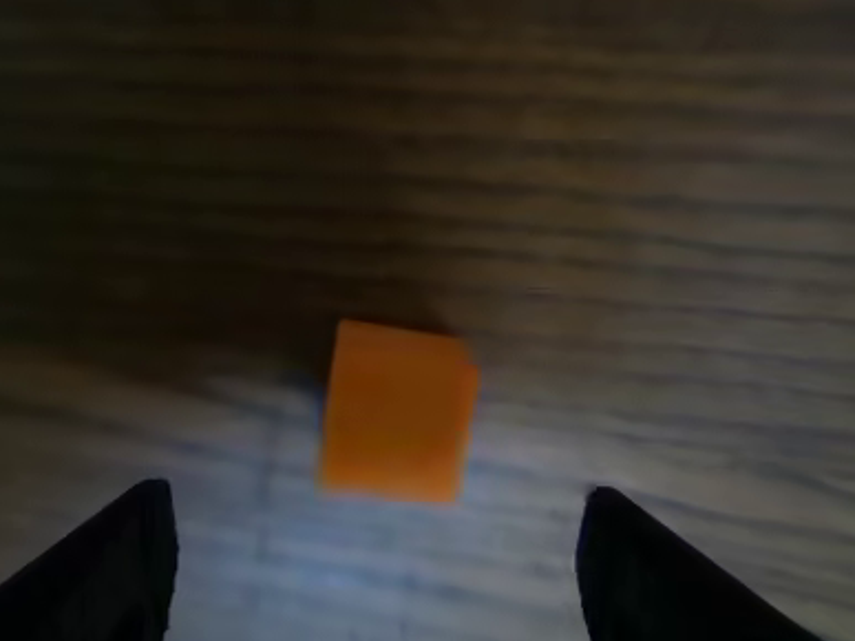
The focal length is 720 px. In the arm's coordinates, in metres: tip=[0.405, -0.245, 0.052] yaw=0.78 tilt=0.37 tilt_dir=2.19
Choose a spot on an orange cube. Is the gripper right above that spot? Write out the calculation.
Orange cube: pixel (400, 372)
Going straight down, the gripper lands at: (363, 437)
Error right in the image: about 0.006 m
Error up in the image: about 0.012 m
Image right, in the arm's axes = (cos(yaw), sin(yaw)) = (cos(0.78), sin(0.78)) = (0.711, 0.703)
Image up, in the arm's axes = (-sin(yaw), cos(yaw)) = (-0.703, 0.711)
Move = error right * image right + error up * image up = 0.006 * (0.711, 0.703) + 0.012 * (-0.703, 0.711) = (-0.004, 0.013) m
New position = tip + move = (0.405, -0.245) + (-0.004, 0.013) = (0.401, -0.232) m
Distance to move = sqrt((-0.004)^2 + 0.013^2) = 0.014 m
Lined up (within 0.02 m)? 0.014 < 0.02, so yes
